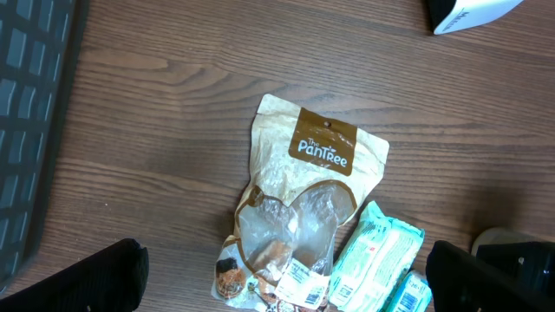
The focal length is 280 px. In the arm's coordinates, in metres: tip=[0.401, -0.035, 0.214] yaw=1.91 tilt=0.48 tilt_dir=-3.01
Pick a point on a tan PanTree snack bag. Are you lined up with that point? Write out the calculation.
Tan PanTree snack bag: pixel (318, 159)
Going straight down, the gripper lands at: (257, 191)
Offset right in the picture ≈ 0.061 m
Offset up in the picture ≈ 0.034 m
Picture right, in the arm's axes = (cos(yaw), sin(yaw)) = (cos(1.91), sin(1.91)) = (-0.333, 0.943)
Picture up, in the arm's axes = (-sin(yaw), cos(yaw)) = (-0.943, -0.333)
Move = offset right · picture right + offset up · picture up = 0.061 · (-0.333, 0.943) + 0.034 · (-0.943, -0.333) = (-0.052, 0.046) m
Goal = tip + move = (0.401, -0.035) + (-0.052, 0.046) = (0.349, 0.011) m
Distance to move = √((-0.052)² + 0.046²) = 0.069 m
Lined up (within 0.02 m)? 0.069 ≥ 0.02, so no
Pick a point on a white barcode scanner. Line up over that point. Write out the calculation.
White barcode scanner: pixel (455, 14)
Going straight down, the gripper lands at: (257, 191)
Offset right in the picture ≈ 0.201 m
Offset up in the picture ≈ 0.185 m
Picture right, in the arm's axes = (cos(yaw), sin(yaw)) = (cos(1.91), sin(1.91)) = (-0.333, 0.943)
Picture up, in the arm's axes = (-sin(yaw), cos(yaw)) = (-0.943, -0.333)
Move = offset right · picture right + offset up · picture up = 0.201 · (-0.333, 0.943) + 0.185 · (-0.943, -0.333) = (-0.241, 0.128) m
Goal = tip + move = (0.401, -0.035) + (-0.241, 0.128) = (0.160, 0.093) m
Distance to move = √((-0.241)² + 0.128²) = 0.273 m
Lined up already (within 0.02 m)? 0.273 ≥ 0.02, so no
